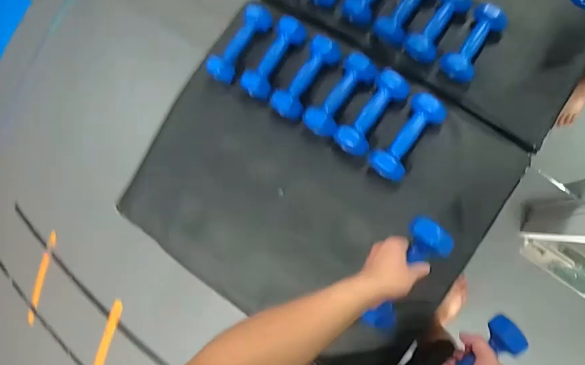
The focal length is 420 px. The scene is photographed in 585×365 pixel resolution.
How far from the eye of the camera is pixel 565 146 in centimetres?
120.0

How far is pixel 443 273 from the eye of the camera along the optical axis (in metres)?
0.75

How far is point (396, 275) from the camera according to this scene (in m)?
0.50

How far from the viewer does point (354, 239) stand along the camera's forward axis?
80.2cm

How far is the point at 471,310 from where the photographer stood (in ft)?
5.14

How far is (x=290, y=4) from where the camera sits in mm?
923

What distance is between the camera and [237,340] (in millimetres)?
378

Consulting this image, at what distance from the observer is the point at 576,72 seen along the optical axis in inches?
28.37

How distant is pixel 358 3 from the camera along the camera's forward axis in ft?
2.69
